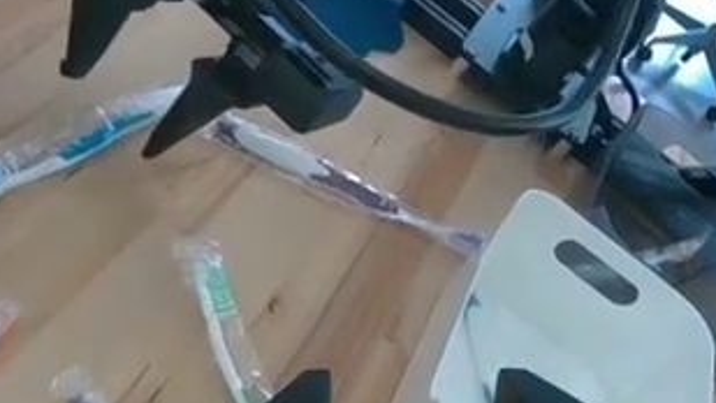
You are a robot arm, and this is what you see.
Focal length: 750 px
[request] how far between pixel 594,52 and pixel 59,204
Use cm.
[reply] 42.0 cm
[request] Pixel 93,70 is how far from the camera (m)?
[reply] 0.420 m
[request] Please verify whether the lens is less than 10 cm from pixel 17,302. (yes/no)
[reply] no
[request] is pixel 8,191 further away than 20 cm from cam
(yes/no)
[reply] yes
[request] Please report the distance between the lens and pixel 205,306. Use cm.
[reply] 35.5 cm
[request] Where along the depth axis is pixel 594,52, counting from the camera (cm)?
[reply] 59.4 cm
